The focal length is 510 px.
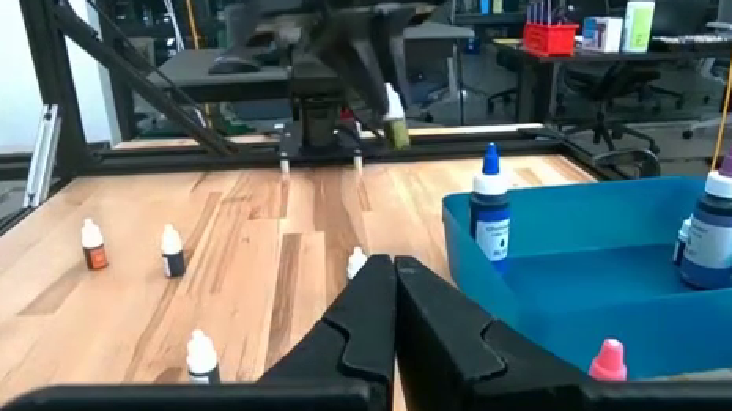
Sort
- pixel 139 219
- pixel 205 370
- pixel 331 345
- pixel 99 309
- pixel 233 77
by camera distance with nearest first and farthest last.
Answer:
pixel 331 345 < pixel 205 370 < pixel 99 309 < pixel 139 219 < pixel 233 77

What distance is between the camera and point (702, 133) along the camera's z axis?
3785mm

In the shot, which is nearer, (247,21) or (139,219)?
(247,21)

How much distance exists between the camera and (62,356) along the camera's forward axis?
0.367m

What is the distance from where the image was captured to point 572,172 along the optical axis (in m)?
0.715

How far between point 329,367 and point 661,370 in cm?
36.0

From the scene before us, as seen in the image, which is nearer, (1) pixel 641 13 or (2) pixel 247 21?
(2) pixel 247 21

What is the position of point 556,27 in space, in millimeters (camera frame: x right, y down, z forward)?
(964, -905, 2611)

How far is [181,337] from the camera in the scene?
38.9 cm

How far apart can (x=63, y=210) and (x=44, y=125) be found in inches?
5.16

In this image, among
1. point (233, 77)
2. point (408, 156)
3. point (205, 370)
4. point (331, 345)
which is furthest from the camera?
point (233, 77)

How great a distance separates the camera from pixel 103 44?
688 mm

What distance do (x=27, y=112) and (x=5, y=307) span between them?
8.625 ft

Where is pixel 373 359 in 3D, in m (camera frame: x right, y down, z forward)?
(0.001, 0.019, 0.064)

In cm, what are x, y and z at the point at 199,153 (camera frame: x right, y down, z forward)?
(-25.9, -8.1, 77.8)

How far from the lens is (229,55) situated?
51.29 inches

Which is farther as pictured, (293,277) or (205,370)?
(293,277)

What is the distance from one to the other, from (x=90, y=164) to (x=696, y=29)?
3359 mm

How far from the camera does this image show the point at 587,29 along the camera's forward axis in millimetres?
2657

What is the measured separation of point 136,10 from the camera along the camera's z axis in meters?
3.331

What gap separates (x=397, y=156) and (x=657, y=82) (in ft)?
12.514

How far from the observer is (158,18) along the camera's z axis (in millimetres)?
3367

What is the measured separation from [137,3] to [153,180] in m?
3.171
